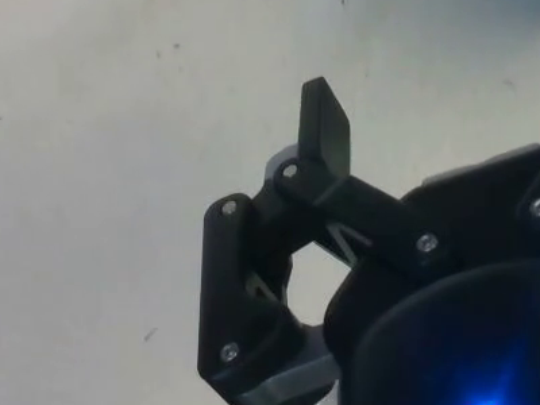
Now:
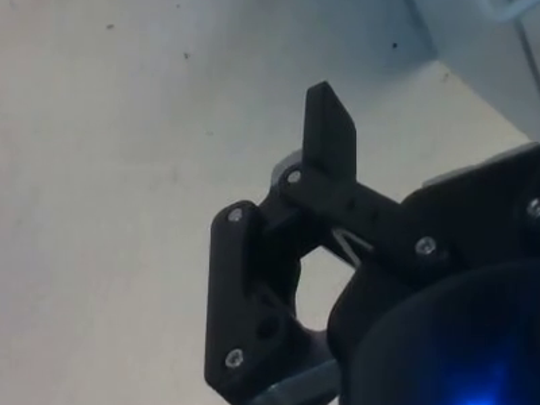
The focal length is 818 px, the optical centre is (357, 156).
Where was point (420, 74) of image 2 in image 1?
out of view
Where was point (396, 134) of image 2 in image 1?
out of view
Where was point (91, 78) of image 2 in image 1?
[258, 24]
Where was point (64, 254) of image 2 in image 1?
[238, 183]
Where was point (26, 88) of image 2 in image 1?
[203, 33]
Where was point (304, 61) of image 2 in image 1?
[454, 6]
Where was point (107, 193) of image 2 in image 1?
[273, 130]
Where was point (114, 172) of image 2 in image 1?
[279, 110]
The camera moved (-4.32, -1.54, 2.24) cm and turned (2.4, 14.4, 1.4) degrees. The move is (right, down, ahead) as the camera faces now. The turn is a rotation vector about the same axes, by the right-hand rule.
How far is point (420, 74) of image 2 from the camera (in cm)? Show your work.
Match in image 1: out of view, so can't triangulate
Depth: about 58.4 cm
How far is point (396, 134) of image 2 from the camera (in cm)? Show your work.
Match in image 1: out of view, so can't triangulate
Depth: about 60.2 cm
